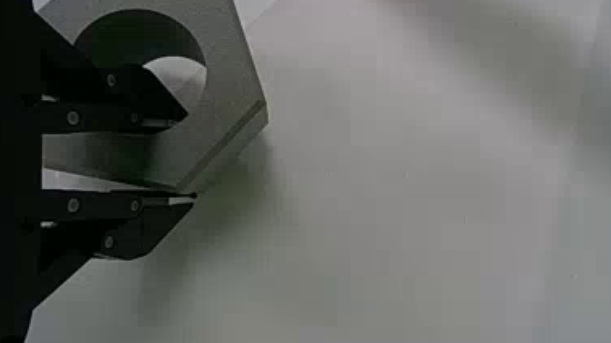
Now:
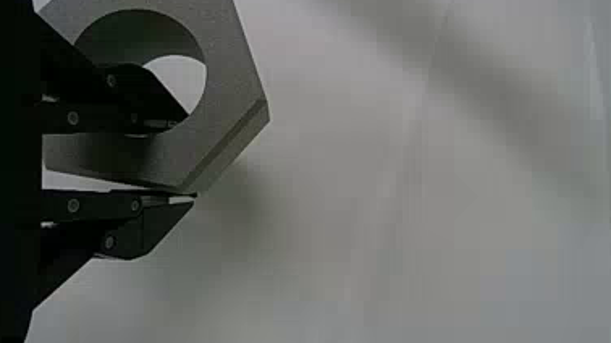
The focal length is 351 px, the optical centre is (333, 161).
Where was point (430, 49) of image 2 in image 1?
[570, 100]
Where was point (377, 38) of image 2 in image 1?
[499, 85]
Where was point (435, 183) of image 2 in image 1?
[594, 300]
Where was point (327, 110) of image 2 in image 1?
[436, 185]
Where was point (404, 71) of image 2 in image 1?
[538, 131]
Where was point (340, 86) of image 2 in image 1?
[453, 151]
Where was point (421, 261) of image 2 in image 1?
out of view
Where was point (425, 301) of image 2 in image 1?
out of view
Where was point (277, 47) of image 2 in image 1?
[372, 99]
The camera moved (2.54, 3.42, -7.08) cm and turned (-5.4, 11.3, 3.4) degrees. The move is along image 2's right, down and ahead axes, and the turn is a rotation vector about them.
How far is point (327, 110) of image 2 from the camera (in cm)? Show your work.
In image 1: (436, 185)
Lens distortion: small
Without the rotation = (436, 185) rotated by (5.4, -11.3, -3.4) degrees = (364, 148)
Shift in y = 148 - 110 = 38 px
Pixels from centre = 148 - 161 = -13 px
Depth = (focal length * move down - pixels from centre * move ahead) / shift = (351 * 3.42 - (-13) * (-7.08)) / 38 = (1200.42 - 92.04) / 38 = 1108.38 / 38 = 29.2 cm
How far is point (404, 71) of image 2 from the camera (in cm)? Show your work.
In image 1: (538, 131)
Lens distortion: small
Without the rotation = (538, 131) rotated by (5.4, -11.3, -3.4) degrees = (453, 92)
Shift in x = 453 - 404 = 49 px
Pixels from centre = 453 - 333 = 120 px
Depth = (focal length * move right - pixels from centre * move ahead) / shift = (351 * 2.54 - 120 * (-7.08)) / 49 = (891.54 - (-849.6)) / 49 = 1741.14 / 49 = 35.5 cm
